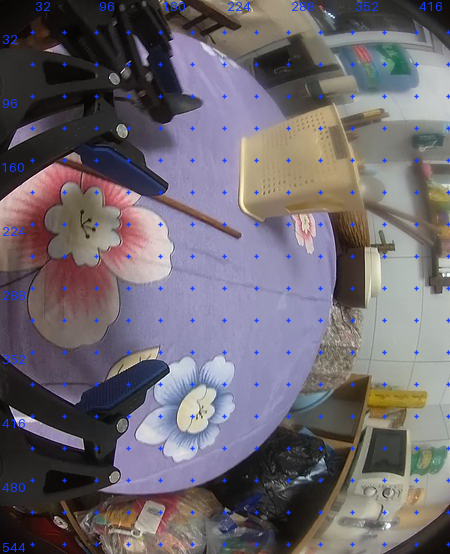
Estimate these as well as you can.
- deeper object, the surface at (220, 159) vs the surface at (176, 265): the surface at (220, 159)
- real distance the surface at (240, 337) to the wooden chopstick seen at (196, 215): 15.8 centimeters
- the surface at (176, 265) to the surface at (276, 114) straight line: 45.2 centimeters
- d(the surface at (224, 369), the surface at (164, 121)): 26.1 centimeters
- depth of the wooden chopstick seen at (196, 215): 20.9 centimeters
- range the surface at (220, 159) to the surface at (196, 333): 20.9 centimeters
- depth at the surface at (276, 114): 38.5 centimeters
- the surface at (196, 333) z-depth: 20.9 centimeters
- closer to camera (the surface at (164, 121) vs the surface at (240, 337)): the surface at (164, 121)
